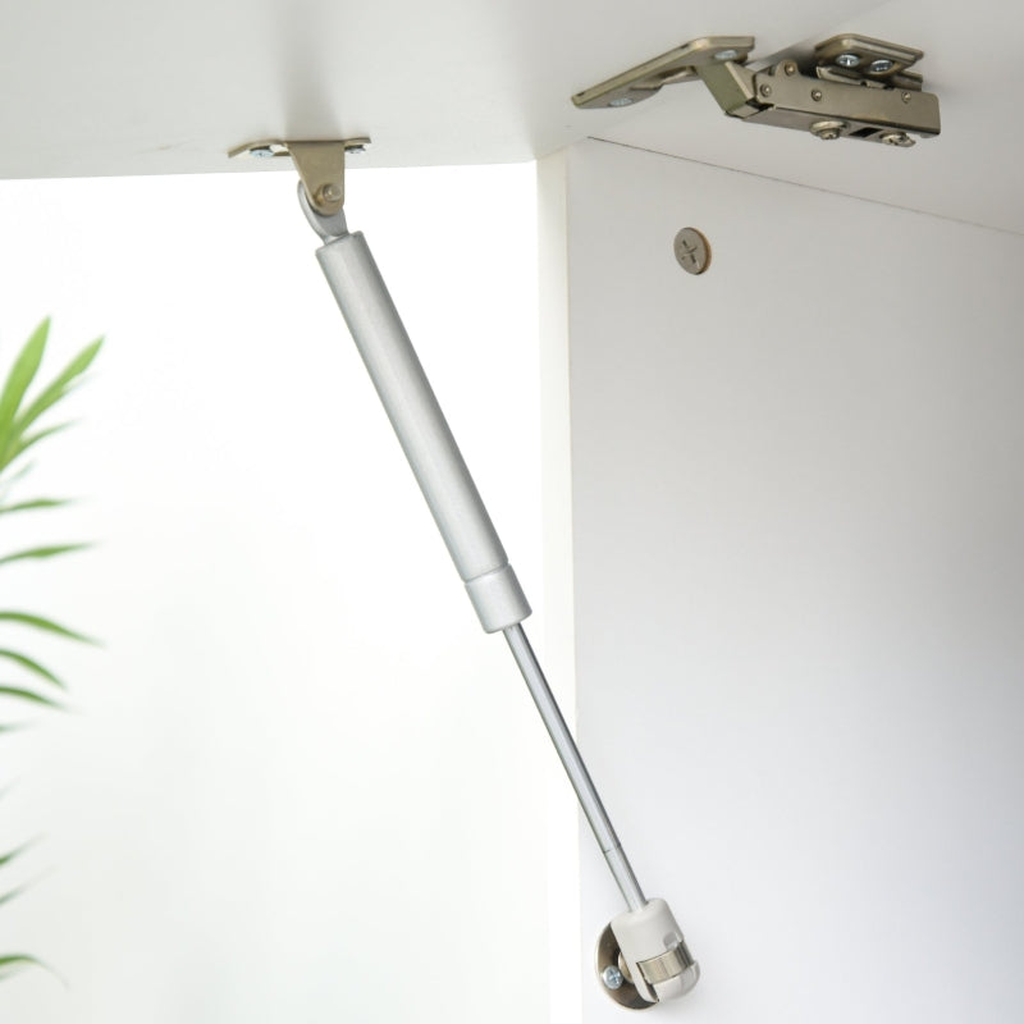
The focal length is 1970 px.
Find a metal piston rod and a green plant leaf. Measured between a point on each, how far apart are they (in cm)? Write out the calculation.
Metal piston rod: at (487, 572), depth ≈ 58.5 cm
Green plant leaf: at (58, 387), depth ≈ 82.5 cm
Difference across the image ≈ 19.6 cm
Depth difference = 82.5 - 58.5 = 24.0 cm
Distance = √(difference across the image² + depth difference²) = √(19.6² + 24.0²) = 31.0 cm
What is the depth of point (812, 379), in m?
0.720
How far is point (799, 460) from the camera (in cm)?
71.1
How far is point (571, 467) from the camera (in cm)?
63.4
